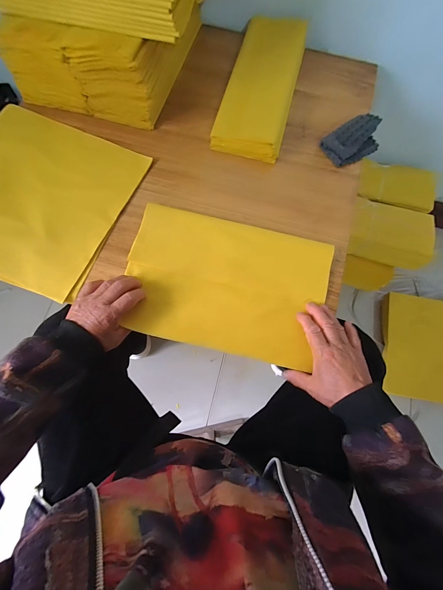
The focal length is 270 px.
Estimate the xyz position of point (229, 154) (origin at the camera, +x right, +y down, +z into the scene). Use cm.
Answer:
(1.4, -26.3, 49.8)

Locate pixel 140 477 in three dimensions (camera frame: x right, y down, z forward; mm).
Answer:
(-84, 188, 275)

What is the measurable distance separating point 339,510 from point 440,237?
48.49 inches

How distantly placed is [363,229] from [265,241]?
38.8 centimetres

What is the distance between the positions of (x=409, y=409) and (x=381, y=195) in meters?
0.647

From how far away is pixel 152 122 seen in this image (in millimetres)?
505

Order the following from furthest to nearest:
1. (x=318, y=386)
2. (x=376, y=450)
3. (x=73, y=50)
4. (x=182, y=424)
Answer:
1. (x=182, y=424)
2. (x=73, y=50)
3. (x=318, y=386)
4. (x=376, y=450)

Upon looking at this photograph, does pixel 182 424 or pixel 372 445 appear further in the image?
pixel 182 424

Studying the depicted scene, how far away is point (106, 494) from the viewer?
0.240 meters

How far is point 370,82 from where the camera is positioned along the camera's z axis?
555 millimetres

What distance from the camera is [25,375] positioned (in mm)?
298

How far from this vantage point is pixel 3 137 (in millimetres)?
484

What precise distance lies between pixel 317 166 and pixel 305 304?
269 millimetres

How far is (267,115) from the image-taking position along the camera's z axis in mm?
471

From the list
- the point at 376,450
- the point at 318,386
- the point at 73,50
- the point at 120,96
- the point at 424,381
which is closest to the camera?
the point at 376,450

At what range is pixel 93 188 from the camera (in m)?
0.463

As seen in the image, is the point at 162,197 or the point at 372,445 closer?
the point at 372,445

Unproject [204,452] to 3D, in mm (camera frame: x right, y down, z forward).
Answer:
(-21, 196, 332)

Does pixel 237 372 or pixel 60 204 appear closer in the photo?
pixel 60 204

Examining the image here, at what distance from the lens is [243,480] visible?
282 millimetres

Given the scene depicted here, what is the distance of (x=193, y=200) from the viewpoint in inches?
18.79

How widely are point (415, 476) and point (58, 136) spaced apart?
0.725 meters

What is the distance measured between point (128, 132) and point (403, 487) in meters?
0.670
